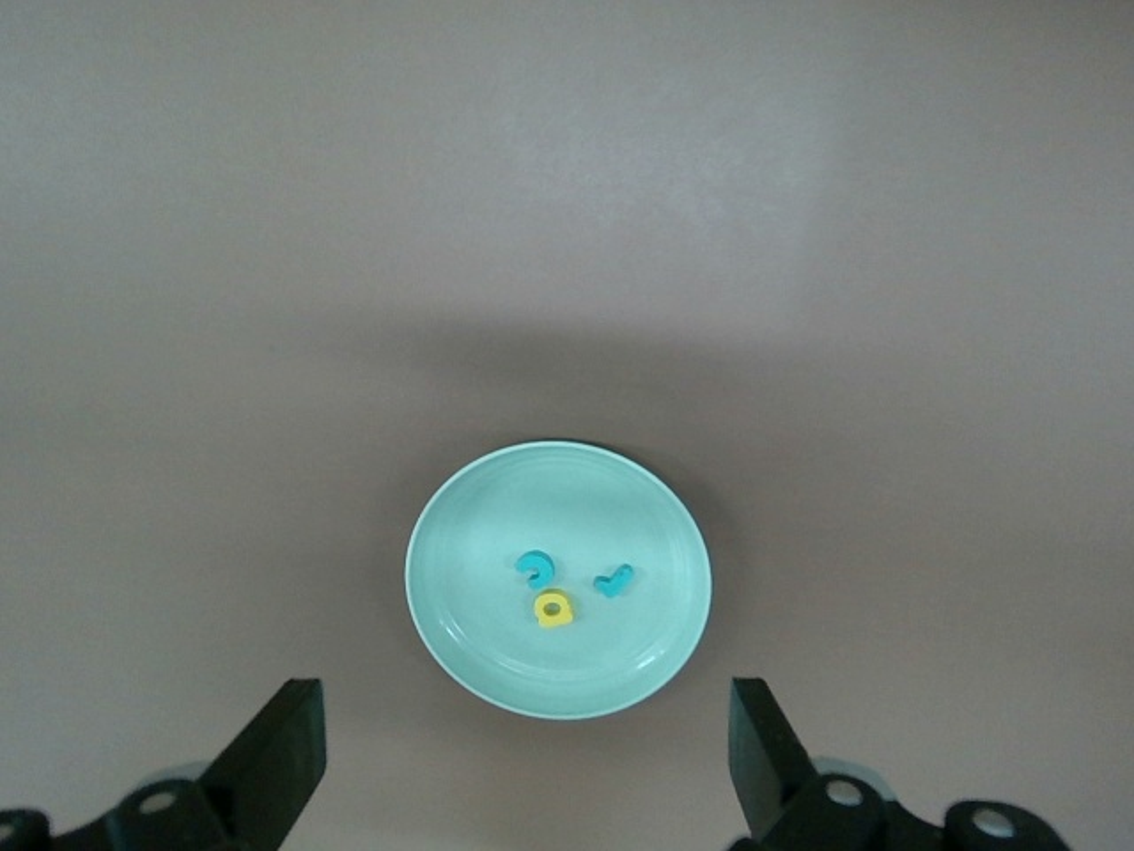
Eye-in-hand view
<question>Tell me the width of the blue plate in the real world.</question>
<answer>The blue plate: about 194 millimetres.</answer>
